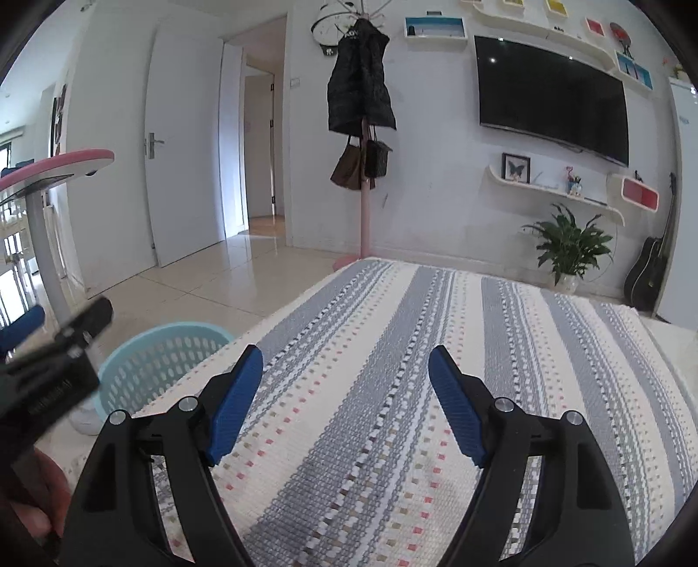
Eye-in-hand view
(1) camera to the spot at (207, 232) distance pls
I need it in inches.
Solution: It's roughly 84.0 in from the lens.
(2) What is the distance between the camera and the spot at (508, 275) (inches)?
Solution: That's 59.4 in.
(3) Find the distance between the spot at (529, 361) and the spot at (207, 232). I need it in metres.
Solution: Close to 2.445 m.
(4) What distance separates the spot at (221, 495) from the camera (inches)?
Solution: 5.0 in from the camera.
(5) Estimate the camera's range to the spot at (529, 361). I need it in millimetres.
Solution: Roughly 252 mm from the viewpoint.
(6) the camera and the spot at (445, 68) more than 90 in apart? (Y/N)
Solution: N.
